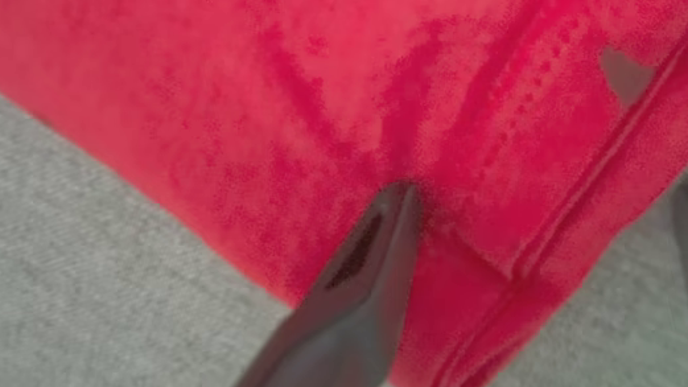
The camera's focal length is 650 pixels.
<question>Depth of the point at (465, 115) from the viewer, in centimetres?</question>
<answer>9.7</answer>
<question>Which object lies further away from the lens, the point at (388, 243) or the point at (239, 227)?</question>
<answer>point at (239, 227)</answer>
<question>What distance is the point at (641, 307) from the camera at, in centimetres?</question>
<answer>9.6</answer>
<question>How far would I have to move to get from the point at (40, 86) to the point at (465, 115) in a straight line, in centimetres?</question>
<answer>7.4</answer>
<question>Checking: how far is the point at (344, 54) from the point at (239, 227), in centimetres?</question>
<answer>3.6</answer>
